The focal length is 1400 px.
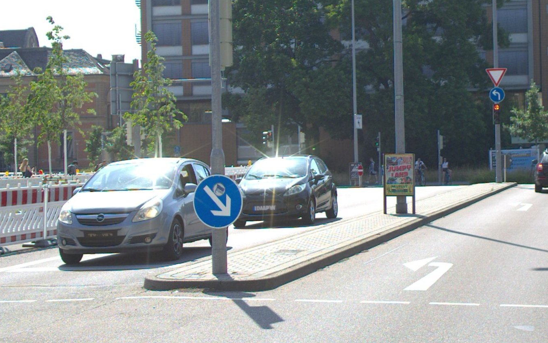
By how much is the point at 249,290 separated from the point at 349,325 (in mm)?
2959

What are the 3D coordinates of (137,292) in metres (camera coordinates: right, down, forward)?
(-1.47, 1.29, 15.08)

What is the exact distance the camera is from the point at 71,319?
12.8 m

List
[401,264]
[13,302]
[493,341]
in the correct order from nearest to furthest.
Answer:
[493,341]
[13,302]
[401,264]

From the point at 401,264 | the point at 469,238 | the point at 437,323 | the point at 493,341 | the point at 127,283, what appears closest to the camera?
the point at 493,341

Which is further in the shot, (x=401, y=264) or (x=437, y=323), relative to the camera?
(x=401, y=264)

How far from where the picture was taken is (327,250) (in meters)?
19.1

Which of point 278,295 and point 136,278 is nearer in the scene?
point 278,295

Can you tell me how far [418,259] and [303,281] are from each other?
3635 millimetres

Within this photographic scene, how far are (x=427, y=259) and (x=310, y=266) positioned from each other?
9.59 feet

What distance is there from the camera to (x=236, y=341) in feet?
37.1

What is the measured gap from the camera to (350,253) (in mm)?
18928

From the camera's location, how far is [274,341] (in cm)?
1129

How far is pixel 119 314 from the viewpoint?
13.1 metres

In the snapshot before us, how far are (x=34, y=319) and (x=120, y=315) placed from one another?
2.60ft

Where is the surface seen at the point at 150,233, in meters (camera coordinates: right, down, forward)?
(-1.69, 0.85, 19.16)

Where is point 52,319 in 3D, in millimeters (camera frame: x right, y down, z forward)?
(-2030, 1350, 12868)

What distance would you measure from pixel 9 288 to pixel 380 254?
20.1ft

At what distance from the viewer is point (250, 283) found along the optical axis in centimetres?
1511

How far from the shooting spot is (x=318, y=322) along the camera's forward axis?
1247 cm

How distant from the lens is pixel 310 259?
58.0 ft

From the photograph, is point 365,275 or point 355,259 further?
point 355,259

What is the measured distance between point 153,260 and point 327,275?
3.88m
